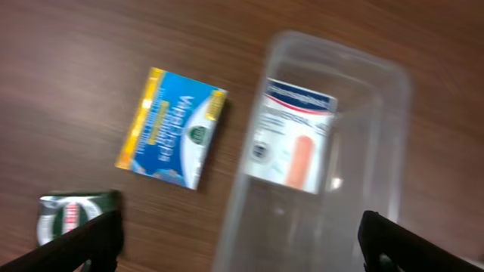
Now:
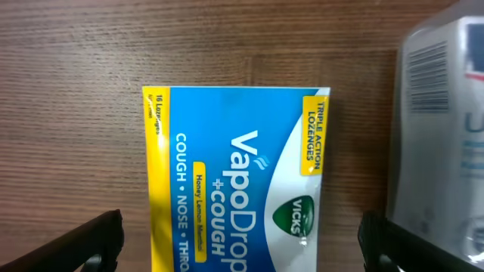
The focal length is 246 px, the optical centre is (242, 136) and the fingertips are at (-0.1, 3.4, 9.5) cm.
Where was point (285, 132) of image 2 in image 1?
[201, 100]
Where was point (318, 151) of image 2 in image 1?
[213, 111]
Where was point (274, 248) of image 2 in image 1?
[185, 146]
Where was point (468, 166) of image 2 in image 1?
[262, 124]
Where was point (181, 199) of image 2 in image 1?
[152, 113]
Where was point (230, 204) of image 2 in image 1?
[173, 122]
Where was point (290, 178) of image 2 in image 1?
[199, 118]
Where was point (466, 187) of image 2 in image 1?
[259, 131]
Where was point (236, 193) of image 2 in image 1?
[177, 118]
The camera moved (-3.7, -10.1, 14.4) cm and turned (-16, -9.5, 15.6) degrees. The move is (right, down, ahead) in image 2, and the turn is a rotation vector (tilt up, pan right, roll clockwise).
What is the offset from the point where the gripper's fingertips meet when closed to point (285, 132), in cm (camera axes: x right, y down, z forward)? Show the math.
Match in image 1: (201, 100)
Lens distortion: small
Without the rotation = (201, 100) rotated by (16, 9.5, -15.6) degrees = (222, 35)
Parallax in y = 35 - 132 = -97 px
Pixels from centre = 35 - 136 = -101 px
Depth = (focal length × move down - pixels from centre × move ahead) / parallax = (246 × (-10.1) - (-101) × 14.4) / (-97) = (-2484.6 - (-1454.4)) / (-97) = -1030.2 / (-97) = 10.6 cm
Right of the camera = (x - centre x) × depth / focal length = (285 - 242) × 10.6 / 246 = 1.9 cm
Down from the camera = (y - centre y) × depth / focal length = (132 - 136) × 10.6 / 246 = -0.2 cm
Offset = (right, down, depth) - fingertips = (1.9, -0.2, 10.6) - (-0.1, 3.4, 9.5) = (2.0, -3.6, 1.1) cm
Would closing now pinch that exact spot? no
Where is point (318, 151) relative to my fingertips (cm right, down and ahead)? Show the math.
Match in image 1: (213, 111)
Lens distortion: small
Without the rotation = (213, 111) rotated by (16, 9.5, -15.6) degrees = (237, 43)
Parallax in y = 43 - 151 = -108 px
Pixels from centre = 43 - 136 = -93 px
Depth = (focal length × move down - pixels from centre × move ahead) / parallax = (246 × (-10.1) - (-93) × 14.4) / (-108) = (-2484.6 - (-1339.2)) / (-108) = -1145.4 / (-108) = 10.6 cm
Right of the camera = (x - centre x) × depth / focal length = (318 - 242) × 10.6 / 246 = 3.3 cm
Down from the camera = (y - centre y) × depth / focal length = (151 - 136) × 10.6 / 246 = 0.6 cm
Offset = (right, down, depth) - fingertips = (3.3, 0.6, 10.6) - (-0.1, 3.4, 9.5) = (3.4, -2.8, 1.1) cm
Would closing now pinch that exact spot? no
